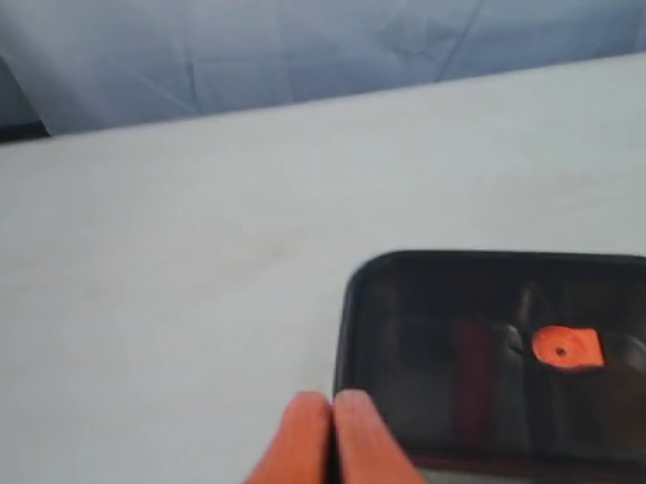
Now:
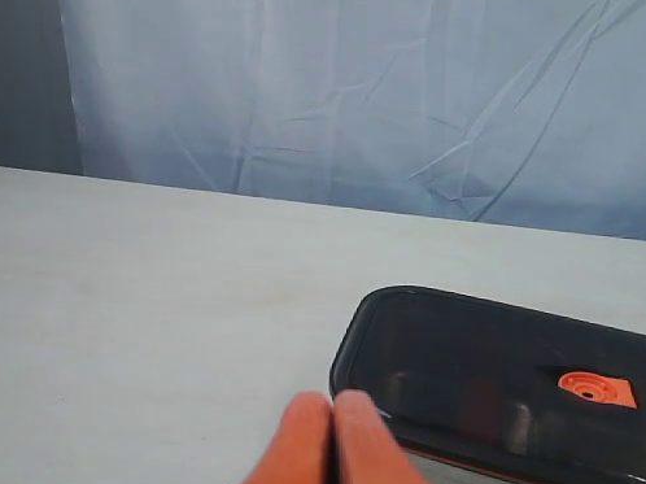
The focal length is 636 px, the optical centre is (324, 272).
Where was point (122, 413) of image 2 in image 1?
[167, 422]
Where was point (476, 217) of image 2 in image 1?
[445, 65]
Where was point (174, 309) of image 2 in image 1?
[178, 290]
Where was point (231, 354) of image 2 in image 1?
[242, 331]
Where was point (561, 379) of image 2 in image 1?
[534, 338]
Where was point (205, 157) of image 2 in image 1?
[152, 73]
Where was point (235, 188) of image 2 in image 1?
[195, 99]
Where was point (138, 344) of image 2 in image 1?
[158, 342]
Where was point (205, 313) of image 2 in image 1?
[207, 287]
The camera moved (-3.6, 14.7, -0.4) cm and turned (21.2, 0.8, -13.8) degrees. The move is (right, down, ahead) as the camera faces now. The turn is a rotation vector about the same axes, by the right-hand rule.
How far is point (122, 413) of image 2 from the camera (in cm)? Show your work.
In image 1: (167, 422)
Lens distortion: small
With the camera's turn undone = (167, 422) rotated by (-21.2, -0.8, 13.8) degrees = (63, 652)
Shift in y = 652 − 413 = 239 px
Pixels from centre = 652 − 272 = 380 px
Depth = (focal length × move down − pixels from centre × move ahead) / shift = (636 × 14.7 − 380 × (-0.4)) / 239 = (9349.2 − (-152)) / 239 = 9501.2 / 239 = 39.8 cm
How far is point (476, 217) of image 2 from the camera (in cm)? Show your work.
In image 1: (445, 65)
Lens distortion: small
With the camera's turn undone = (445, 65) rotated by (-21.2, -0.8, 13.8) degrees = (447, 337)
Shift in y = 337 − 217 = 120 px
Pixels from centre = 337 − 272 = 65 px
Depth = (focal length × move down − pixels from centre × move ahead) / shift = (636 × 14.7 − 65 × (-0.4)) / 120 = (9349.2 − (-26)) / 120 = 9375.2 / 120 = 78.1 cm
